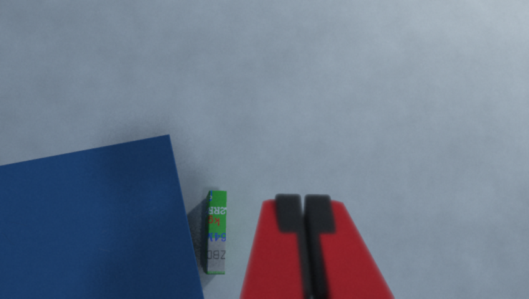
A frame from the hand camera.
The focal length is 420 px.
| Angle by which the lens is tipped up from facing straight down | 17 deg |
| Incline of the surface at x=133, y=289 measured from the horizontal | 0 deg |
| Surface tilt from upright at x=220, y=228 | 90 deg |
